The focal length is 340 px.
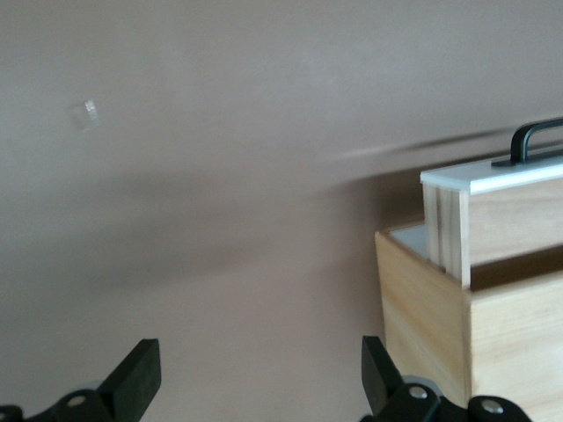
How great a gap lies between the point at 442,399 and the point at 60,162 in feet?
1.457

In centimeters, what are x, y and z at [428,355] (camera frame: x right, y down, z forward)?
(16.5, 16.0, 38.5)

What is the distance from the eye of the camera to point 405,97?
436 mm

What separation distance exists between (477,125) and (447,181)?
0.683ft

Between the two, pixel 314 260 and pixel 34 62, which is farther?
pixel 314 260

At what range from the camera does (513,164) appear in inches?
12.85

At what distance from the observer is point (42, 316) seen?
0.445 m

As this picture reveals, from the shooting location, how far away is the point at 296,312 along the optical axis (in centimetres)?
50.0

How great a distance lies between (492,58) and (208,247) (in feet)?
1.462

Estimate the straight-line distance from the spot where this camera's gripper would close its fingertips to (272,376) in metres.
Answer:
0.406

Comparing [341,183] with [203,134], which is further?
[341,183]

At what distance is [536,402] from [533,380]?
0.090ft

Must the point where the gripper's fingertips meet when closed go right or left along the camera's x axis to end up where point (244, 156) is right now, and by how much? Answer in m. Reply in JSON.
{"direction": "left", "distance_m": 0.040}

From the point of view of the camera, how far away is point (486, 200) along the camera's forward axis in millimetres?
341

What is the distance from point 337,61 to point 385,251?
0.250 metres

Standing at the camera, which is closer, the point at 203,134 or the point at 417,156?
the point at 203,134

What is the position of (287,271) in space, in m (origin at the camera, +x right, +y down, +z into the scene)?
(0.004, 0.079, 0.480)

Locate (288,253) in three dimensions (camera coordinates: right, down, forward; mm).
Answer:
(7, 54, 472)

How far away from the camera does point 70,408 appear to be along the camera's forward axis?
100 millimetres

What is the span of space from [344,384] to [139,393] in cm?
49.3

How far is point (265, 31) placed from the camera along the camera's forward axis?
0.391m

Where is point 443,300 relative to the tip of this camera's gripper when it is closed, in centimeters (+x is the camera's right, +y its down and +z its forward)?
(16.6, 2.1, 16.7)

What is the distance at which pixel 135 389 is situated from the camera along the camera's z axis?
0.409 ft

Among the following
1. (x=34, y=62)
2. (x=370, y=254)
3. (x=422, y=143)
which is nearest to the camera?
(x=34, y=62)

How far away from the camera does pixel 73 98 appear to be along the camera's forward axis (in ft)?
1.249

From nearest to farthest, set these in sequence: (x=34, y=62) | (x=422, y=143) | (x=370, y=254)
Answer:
(x=34, y=62) → (x=422, y=143) → (x=370, y=254)

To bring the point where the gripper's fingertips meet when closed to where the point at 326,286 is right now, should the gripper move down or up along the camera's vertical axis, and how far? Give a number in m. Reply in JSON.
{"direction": "down", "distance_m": 0.041}
